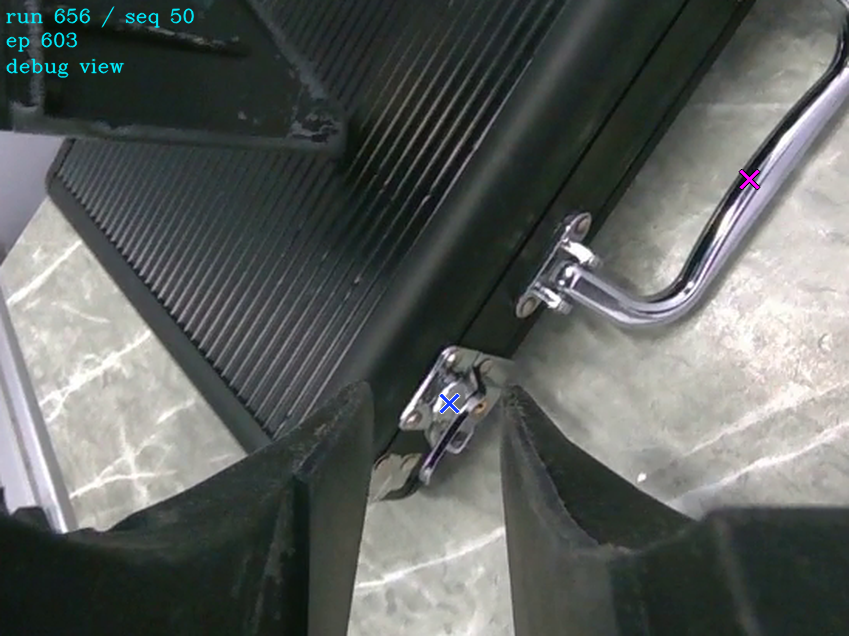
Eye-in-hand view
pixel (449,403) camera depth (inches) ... 8
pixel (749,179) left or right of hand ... right
